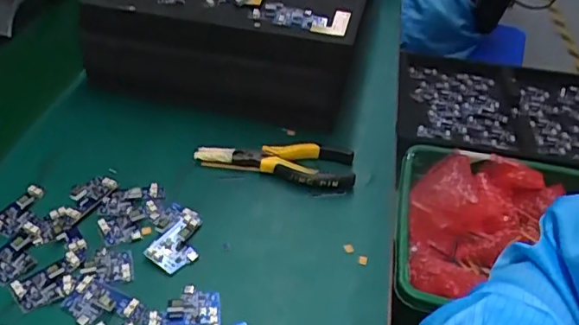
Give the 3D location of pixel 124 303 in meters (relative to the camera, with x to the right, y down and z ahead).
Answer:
(-0.130, 0.111, 0.416)

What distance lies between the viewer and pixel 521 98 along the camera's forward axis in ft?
3.235

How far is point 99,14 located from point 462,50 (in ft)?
3.119

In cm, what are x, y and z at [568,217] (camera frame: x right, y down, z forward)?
(19.5, 3.8, 37.2)

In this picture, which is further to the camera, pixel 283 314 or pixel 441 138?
pixel 441 138

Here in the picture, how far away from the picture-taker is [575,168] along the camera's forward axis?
833 millimetres

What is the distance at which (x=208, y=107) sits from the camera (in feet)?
2.022

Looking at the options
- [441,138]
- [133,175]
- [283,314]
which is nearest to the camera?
[283,314]

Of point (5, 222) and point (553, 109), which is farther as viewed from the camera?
point (553, 109)

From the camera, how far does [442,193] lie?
764 mm

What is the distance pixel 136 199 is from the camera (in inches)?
19.69

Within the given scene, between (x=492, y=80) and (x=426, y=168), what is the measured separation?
29.5cm

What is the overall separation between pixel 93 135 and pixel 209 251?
0.701 ft

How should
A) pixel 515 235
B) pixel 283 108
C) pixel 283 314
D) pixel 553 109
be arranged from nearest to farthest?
1. pixel 283 314
2. pixel 283 108
3. pixel 515 235
4. pixel 553 109

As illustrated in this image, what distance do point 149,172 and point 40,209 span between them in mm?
105

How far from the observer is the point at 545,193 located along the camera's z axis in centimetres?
82.2

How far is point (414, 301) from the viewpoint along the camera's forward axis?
65.0cm

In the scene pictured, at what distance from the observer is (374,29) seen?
2.602ft

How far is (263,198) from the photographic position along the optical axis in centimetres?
52.1

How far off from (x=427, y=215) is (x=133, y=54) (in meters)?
0.452

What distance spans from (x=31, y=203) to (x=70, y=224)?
4.9 cm

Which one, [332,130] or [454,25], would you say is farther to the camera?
[454,25]

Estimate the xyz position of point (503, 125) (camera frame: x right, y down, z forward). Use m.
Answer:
(0.381, -0.065, 0.946)
